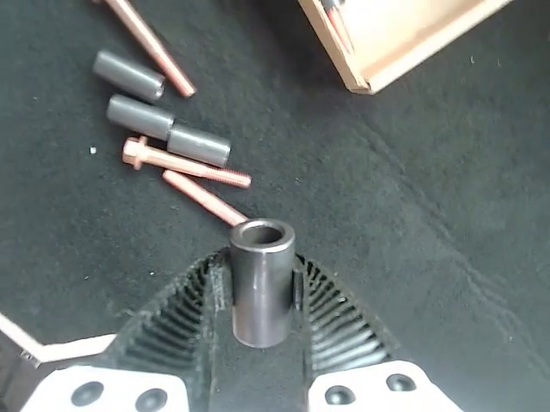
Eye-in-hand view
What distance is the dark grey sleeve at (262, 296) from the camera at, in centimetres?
Looks like 11.9 cm.

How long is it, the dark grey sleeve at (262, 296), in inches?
around 1.7 in

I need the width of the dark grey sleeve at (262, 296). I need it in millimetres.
Roughly 18 mm.

